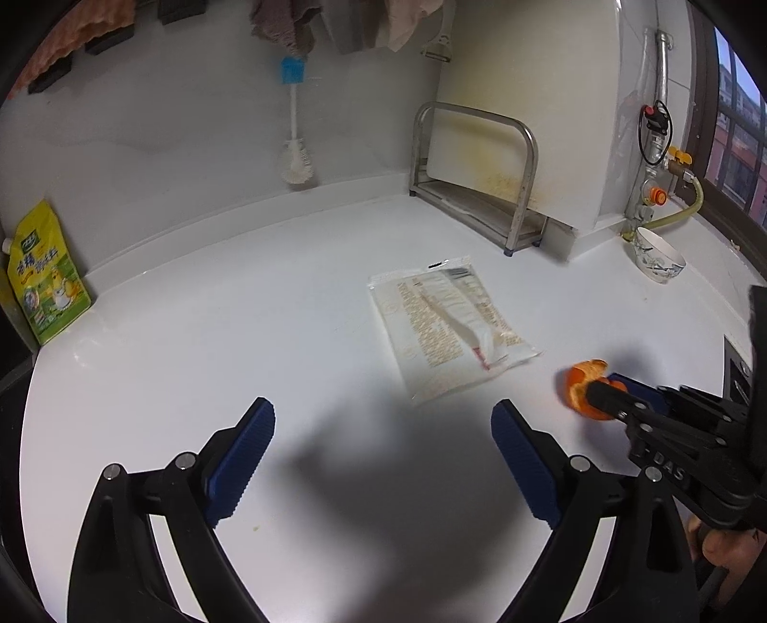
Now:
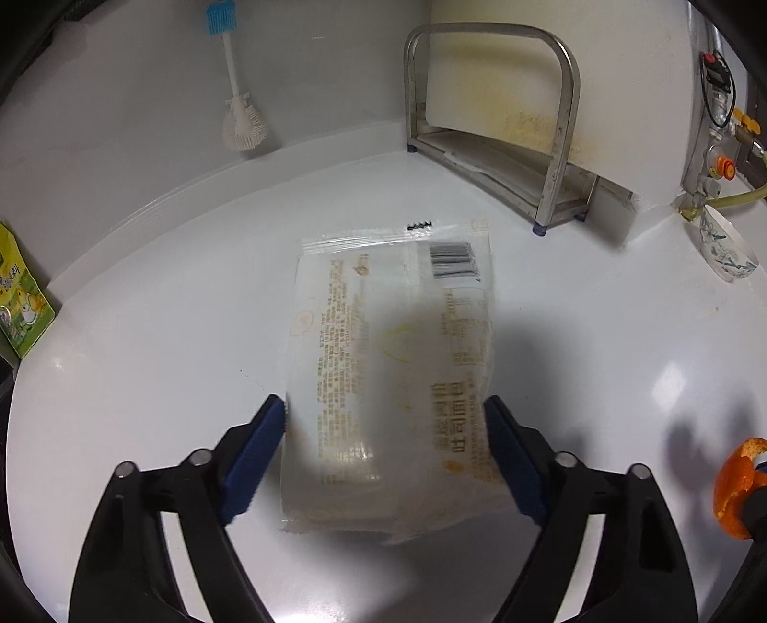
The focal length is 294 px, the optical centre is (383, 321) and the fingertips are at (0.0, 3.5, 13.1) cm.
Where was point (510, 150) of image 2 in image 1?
[489, 198]
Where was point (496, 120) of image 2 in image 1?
[481, 178]
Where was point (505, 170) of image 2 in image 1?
[485, 212]
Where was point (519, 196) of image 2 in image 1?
[494, 230]
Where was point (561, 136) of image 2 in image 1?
[523, 192]
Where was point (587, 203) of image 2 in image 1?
[541, 234]
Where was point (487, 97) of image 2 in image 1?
[475, 161]
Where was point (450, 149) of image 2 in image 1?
[445, 196]
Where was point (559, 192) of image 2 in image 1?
[521, 227]
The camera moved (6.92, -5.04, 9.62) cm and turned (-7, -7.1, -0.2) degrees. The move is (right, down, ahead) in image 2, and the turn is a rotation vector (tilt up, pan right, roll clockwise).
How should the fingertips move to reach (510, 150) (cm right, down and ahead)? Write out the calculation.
Same point in image 1: (489, 198)
Lens distortion: too large to triangulate
Estimated depth ~ 23.7 cm
Right of the camera ~ 12.7 cm
Down from the camera ~ -17.1 cm
Offset = (right, down, depth) - fingertips = (12.7, -17.1, 23.7) - (0.0, 3.5, 13.1) = (12.7, -20.6, 10.6) cm
Between the fingers? no
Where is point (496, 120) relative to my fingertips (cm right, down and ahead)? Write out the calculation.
Same point in image 1: (481, 178)
Lens distortion: too large to triangulate
Estimated depth ~ 19.7 cm
Right of the camera ~ 9.8 cm
Down from the camera ~ -17.5 cm
Offset = (right, down, depth) - fingertips = (9.8, -17.5, 19.7) - (0.0, 3.5, 13.1) = (9.8, -21.0, 6.6) cm
Between the fingers? no
